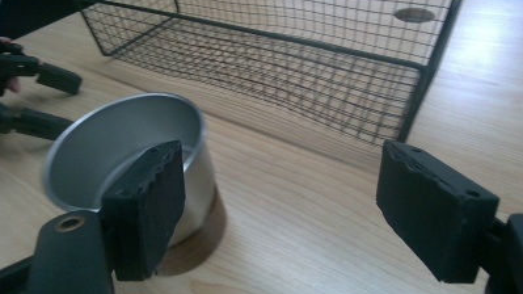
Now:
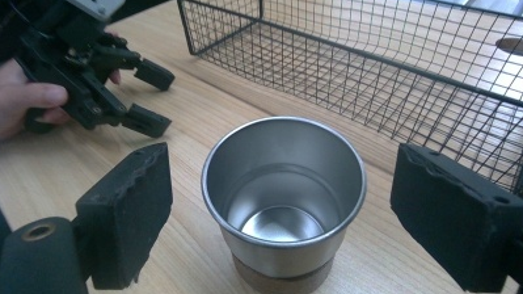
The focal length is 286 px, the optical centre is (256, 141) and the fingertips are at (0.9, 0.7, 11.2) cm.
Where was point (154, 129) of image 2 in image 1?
[52, 131]
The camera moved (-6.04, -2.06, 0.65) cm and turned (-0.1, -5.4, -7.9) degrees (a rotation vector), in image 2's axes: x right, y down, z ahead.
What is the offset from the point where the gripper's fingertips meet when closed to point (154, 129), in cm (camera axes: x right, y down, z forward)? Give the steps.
In image 1: (52, 131)
Lens distortion: small
Without the rotation = (52, 131) rotated by (0.1, 5.4, 7.9) degrees = (93, 107)
Parallax in x = 93 − 154 = -61 px
Pixels from centre = 93 − 256 = -163 px
Depth = (focal length × move right − pixels from centre × move ahead) ÷ parallax = (286 × (-6.04) − (-163) × 0.65) ÷ (-61) = (-1727.44 − (-105.95)) ÷ (-61) = -1621.49 ÷ (-61) = 26.6 cm
Right of the camera = (x − centre x) × depth ÷ focal length = (154 − 256) × 26.6 ÷ 286 = -9.5 cm
Down from the camera = (y − centre y) × depth ÷ focal length = (129 − 141) × 26.6 ÷ 286 = -1.1 cm
Offset = (right, down, depth) − fingertips = (-9.5, -1.1, 26.6) − (0.9, 0.7, 11.2) = (-10.4, -1.8, 15.4) cm
If I closed now, would that point be between the fingertips? no
